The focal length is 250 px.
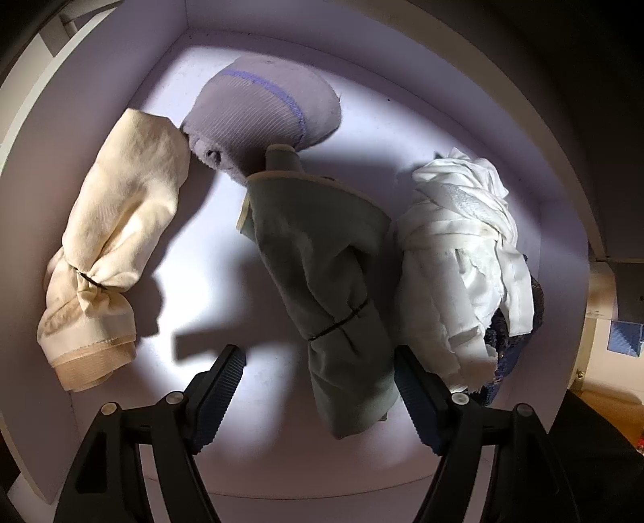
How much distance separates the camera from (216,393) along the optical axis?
0.266ft

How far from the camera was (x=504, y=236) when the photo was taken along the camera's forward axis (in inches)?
4.41

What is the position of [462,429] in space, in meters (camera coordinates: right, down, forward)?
(0.042, 0.045, 0.053)

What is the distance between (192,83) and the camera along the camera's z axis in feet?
0.344

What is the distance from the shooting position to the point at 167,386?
4.57 inches

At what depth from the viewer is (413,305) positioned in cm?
12.3

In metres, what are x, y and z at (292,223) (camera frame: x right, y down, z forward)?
(-0.009, -0.019, 0.088)

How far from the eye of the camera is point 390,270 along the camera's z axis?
16.5 centimetres

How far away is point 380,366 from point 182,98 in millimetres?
180

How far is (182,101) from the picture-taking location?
0.105 m

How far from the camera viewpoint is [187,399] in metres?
0.070

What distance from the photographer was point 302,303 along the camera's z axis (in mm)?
96

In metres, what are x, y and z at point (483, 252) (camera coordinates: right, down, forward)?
(0.088, -0.012, 0.110)

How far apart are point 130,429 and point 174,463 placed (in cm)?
2.9
